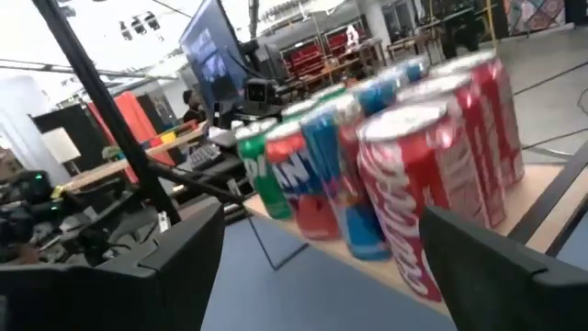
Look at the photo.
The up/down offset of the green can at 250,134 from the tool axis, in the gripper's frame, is 7.1 centimeters down.
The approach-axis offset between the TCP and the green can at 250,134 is 39.5 centimeters.
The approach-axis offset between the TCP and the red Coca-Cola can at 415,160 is 9.9 centimeters.
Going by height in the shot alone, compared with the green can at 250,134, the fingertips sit lower.
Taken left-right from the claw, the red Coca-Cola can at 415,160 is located 7.2 centimeters right.
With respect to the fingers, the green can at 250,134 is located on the left.
